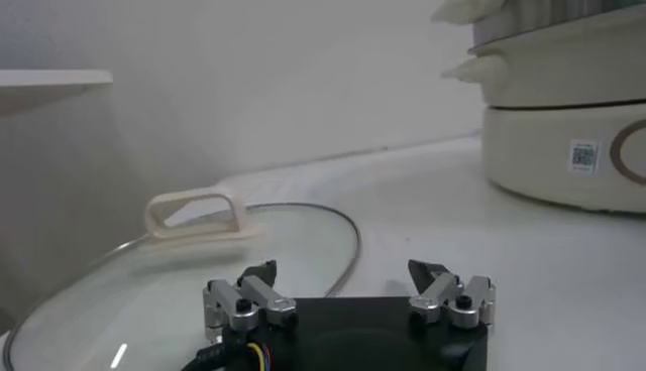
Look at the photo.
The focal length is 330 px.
Operator: The white handle seen at column 234, row 230 length?
(A) 8.8 centimetres
(B) 39.5 centimetres
(C) 18.6 centimetres
(D) 84.0 centimetres
Robot: (A)
Operator: width of the white handle seen at column 234, row 230?
(A) 2.9 centimetres
(B) 4.0 centimetres
(C) 2.1 centimetres
Robot: (B)
Operator: What distance separates the white handle seen at column 234, row 230 from the camera?
(A) 13.5 centimetres
(B) 28.6 centimetres
(C) 6.4 centimetres
Robot: (B)
Operator: Taking depth into account, what's the distance between the white handle seen at column 234, row 230 and the lid seen at column 122, row 323?
(A) 10.5 centimetres
(B) 17.1 centimetres
Robot: (A)
